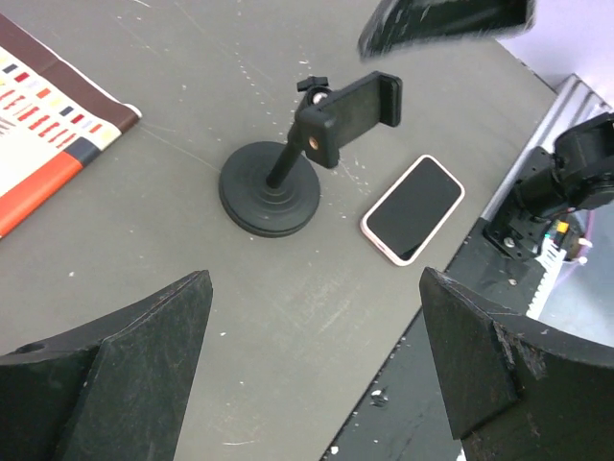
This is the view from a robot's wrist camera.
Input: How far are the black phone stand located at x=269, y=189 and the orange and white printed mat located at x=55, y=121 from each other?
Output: Approximately 22.7 centimetres.
